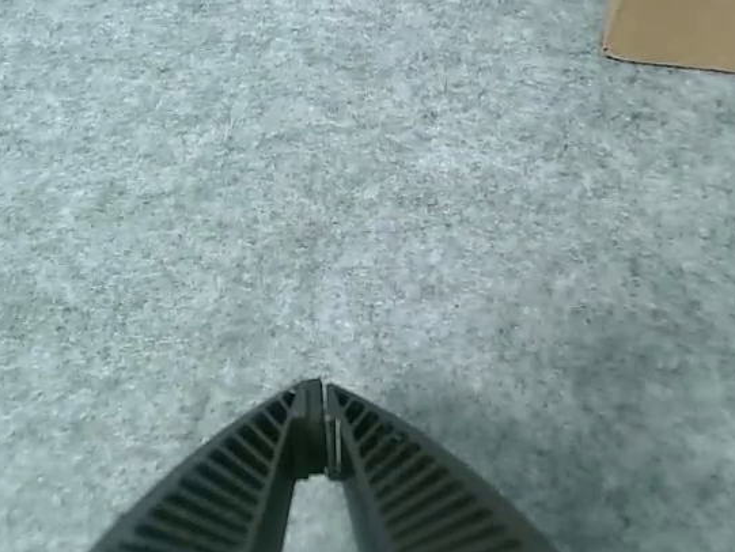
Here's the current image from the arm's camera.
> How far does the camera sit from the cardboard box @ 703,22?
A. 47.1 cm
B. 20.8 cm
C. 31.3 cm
B.
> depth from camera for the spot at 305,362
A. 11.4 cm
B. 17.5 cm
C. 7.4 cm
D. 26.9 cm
B.
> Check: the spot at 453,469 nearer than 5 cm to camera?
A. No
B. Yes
A.
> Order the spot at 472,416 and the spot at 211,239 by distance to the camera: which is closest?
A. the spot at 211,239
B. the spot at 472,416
B.
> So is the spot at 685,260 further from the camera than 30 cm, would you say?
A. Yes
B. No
B.
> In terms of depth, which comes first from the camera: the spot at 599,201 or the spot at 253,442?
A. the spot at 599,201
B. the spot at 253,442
B.
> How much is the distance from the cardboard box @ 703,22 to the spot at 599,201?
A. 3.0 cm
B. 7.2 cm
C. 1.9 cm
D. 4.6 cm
B.
